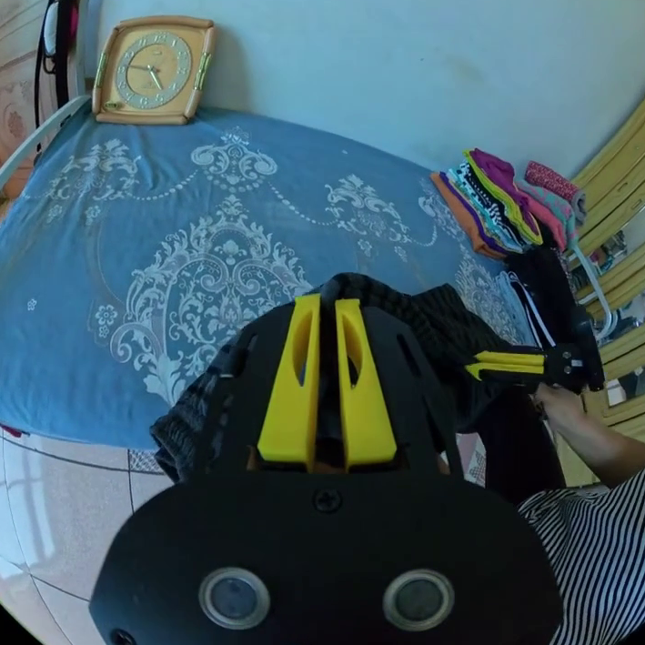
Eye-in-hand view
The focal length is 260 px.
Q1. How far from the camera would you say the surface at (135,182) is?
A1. 0.509 metres

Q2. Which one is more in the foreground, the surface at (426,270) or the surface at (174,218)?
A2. The surface at (174,218)

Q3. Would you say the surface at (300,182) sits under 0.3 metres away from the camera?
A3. No

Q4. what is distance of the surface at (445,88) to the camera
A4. 0.735 metres

